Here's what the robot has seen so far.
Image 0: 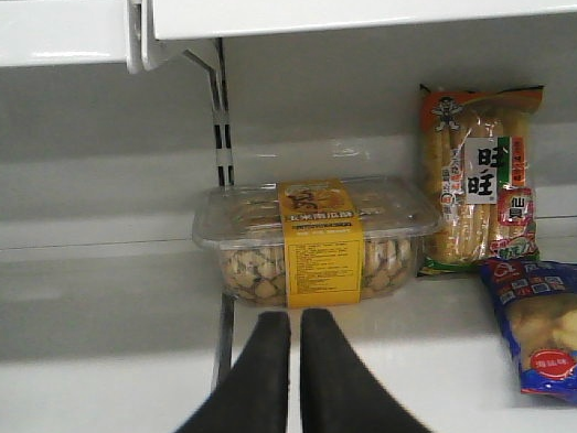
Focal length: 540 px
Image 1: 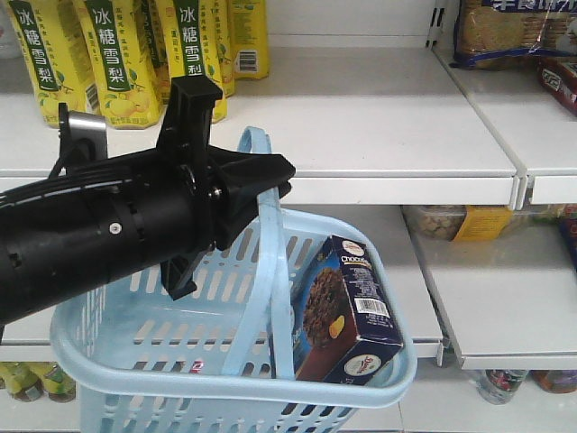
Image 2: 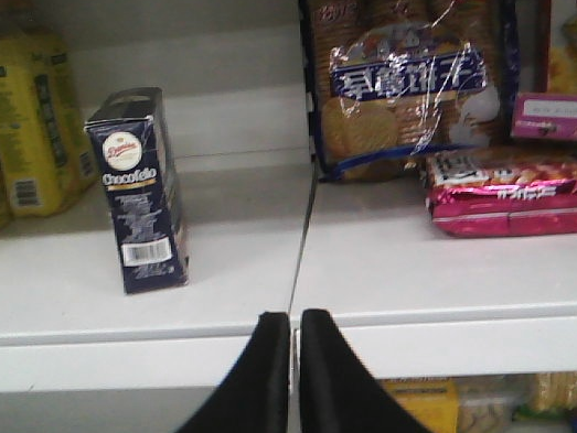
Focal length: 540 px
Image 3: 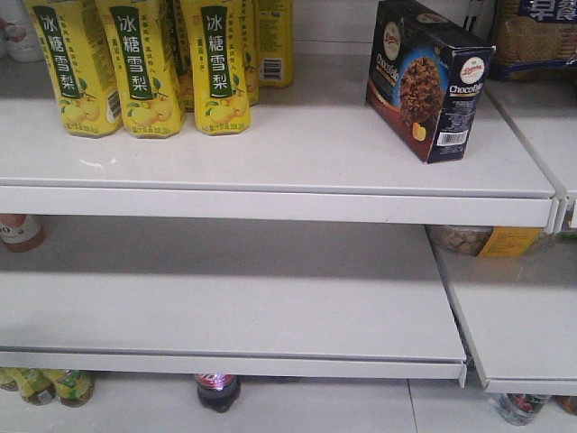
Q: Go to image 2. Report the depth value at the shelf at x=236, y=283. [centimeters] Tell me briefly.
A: I'd say 38.2 cm.
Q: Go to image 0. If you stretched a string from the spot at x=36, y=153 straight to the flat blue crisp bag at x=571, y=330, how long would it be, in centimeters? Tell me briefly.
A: Close to 55.0 cm.
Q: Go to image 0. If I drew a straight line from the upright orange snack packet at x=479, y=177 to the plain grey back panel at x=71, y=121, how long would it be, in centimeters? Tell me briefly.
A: Best guess: 43.7 cm.
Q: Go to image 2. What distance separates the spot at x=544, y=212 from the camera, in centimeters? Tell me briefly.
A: About 36.6 cm from the camera.
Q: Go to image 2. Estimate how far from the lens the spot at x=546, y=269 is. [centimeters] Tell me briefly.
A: About 33.4 cm.
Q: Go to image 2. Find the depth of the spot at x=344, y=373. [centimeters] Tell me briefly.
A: The spot at x=344, y=373 sits about 8.9 cm away.
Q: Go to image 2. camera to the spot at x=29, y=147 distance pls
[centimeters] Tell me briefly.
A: Somewhere near 53.8 cm.
